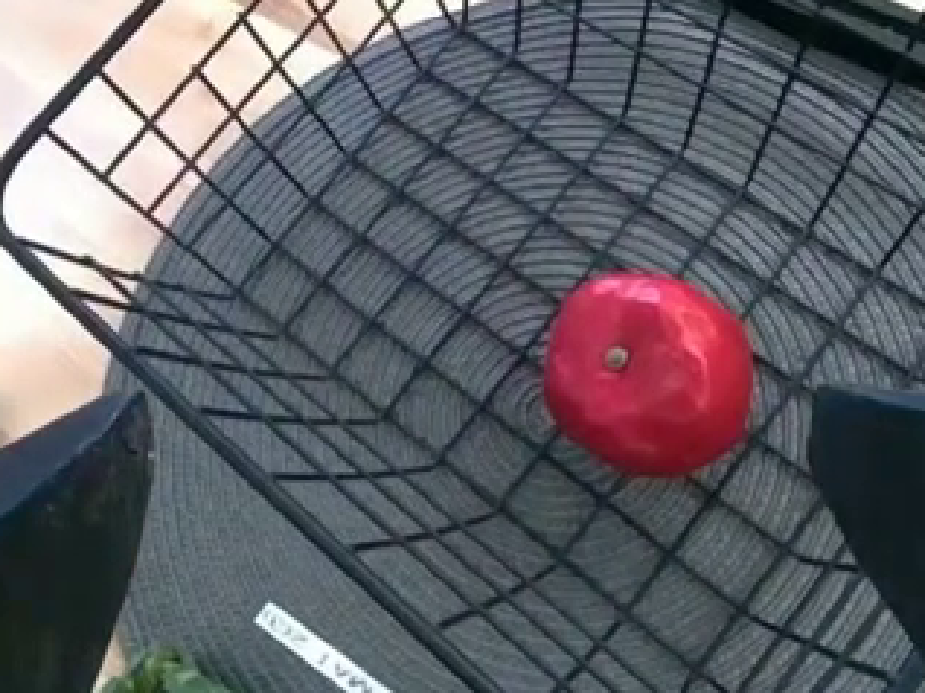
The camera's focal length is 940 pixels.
- For a 4 cm opening, is the red apple narrow enough? Reply YES or NO.
- NO.
